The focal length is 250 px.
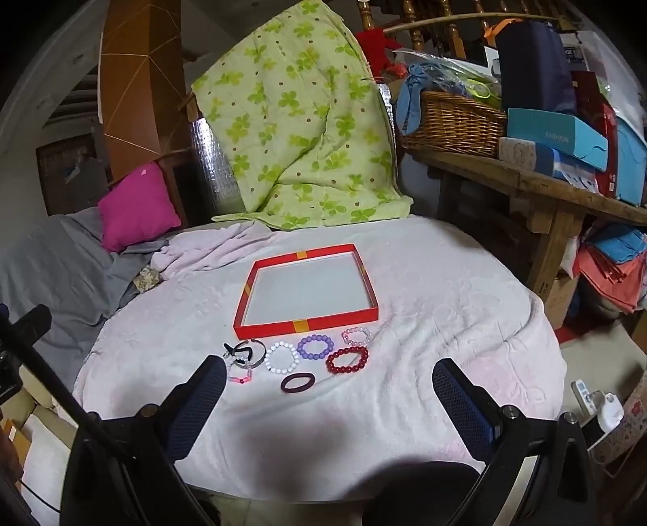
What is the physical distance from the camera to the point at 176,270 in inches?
30.72

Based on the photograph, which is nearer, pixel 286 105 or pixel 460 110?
pixel 460 110

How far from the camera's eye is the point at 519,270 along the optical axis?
0.659 metres

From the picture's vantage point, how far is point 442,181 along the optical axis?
3.634 ft

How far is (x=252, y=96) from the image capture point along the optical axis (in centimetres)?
87.4

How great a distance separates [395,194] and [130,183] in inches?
47.40

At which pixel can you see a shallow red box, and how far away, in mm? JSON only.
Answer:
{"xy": [306, 325], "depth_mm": 427}

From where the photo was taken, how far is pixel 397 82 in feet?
2.125

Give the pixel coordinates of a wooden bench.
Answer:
(566, 194)

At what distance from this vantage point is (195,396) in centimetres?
7.6

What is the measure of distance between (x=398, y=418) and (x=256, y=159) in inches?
44.30

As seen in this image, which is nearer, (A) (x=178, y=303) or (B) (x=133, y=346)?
(B) (x=133, y=346)

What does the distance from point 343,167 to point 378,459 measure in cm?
104.7

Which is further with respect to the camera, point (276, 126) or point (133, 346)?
point (276, 126)

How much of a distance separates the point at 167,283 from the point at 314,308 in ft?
1.858

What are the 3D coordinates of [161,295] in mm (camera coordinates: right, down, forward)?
(-519, 35, 646)

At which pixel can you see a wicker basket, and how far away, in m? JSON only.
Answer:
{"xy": [449, 121], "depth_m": 0.609}

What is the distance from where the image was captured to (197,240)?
2.680 ft

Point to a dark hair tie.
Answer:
(298, 382)

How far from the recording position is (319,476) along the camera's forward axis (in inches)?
9.26

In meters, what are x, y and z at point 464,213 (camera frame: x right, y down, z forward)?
(0.691, -0.362, 1.079)
